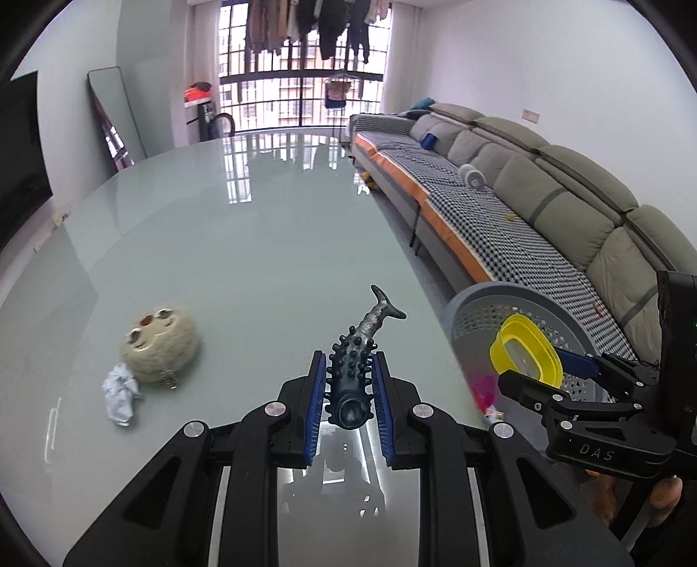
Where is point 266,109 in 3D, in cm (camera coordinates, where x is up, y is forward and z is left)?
(253.6, 295.5, 115.3)

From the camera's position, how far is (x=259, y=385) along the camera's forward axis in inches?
7.53

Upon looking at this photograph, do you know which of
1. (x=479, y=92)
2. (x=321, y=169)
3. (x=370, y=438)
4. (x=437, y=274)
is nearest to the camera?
(x=370, y=438)

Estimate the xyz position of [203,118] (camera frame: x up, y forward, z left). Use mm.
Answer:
(1925, 2185, 1621)

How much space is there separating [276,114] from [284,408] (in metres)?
4.02

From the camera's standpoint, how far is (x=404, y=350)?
22.8 cm

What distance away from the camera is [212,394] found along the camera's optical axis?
7.08 inches

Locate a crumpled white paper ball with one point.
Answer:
(120, 393)

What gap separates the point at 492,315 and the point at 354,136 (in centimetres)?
256.2

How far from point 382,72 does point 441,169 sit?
260.8cm

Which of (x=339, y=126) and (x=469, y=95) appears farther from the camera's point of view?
(x=339, y=126)

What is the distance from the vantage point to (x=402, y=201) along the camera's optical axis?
5.314 ft

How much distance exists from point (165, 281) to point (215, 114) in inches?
134.12

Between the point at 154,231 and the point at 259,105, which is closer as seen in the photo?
the point at 154,231

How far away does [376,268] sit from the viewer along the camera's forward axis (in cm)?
30.5

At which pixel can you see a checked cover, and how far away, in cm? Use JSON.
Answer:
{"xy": [523, 227], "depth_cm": 109.9}

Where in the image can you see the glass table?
(244, 244)

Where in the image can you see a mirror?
(116,118)

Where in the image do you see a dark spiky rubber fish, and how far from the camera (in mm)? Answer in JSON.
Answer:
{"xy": [356, 367], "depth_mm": 112}

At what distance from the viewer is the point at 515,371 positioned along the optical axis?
148 millimetres

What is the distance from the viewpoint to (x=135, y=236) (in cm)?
32.8

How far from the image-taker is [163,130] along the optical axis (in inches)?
57.91
